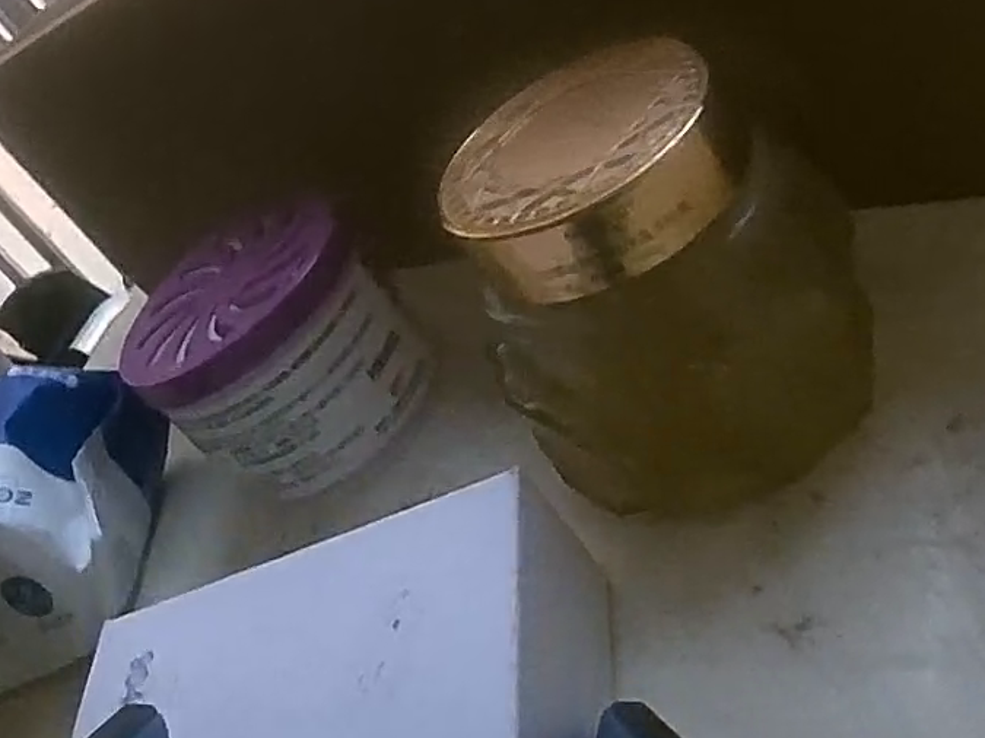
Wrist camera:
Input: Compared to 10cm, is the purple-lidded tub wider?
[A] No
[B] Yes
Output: [A] No
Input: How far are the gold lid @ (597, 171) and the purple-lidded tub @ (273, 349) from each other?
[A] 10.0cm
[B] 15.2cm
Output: [A] 10.0cm
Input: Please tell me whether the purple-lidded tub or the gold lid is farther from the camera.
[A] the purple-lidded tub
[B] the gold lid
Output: [A] the purple-lidded tub
